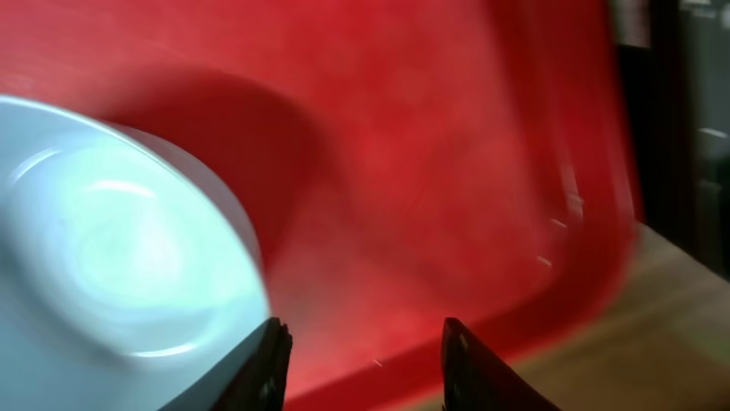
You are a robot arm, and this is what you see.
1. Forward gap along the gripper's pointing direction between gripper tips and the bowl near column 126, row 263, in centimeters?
3.8 cm.
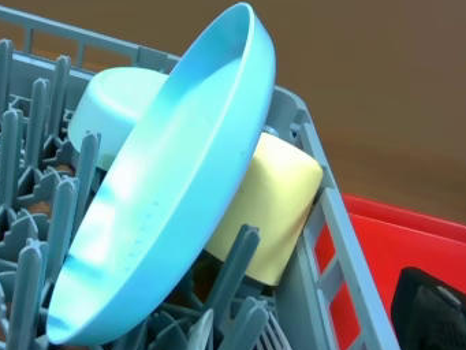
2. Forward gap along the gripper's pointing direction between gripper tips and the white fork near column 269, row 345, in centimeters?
11.8 cm.
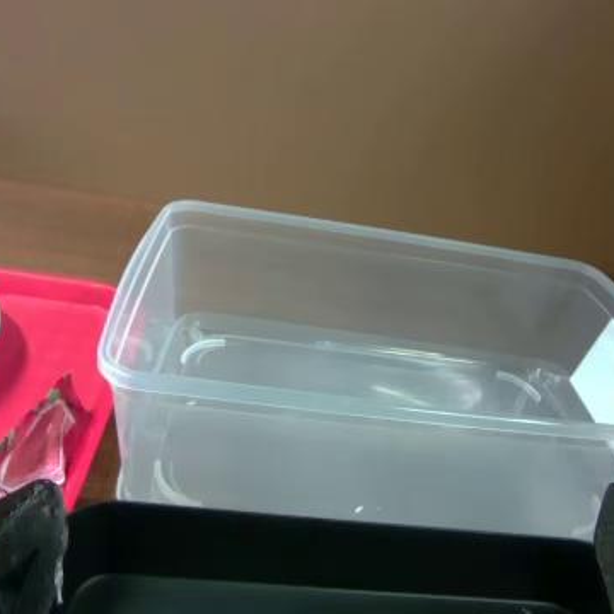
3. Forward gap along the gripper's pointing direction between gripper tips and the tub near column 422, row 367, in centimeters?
29.6 cm.
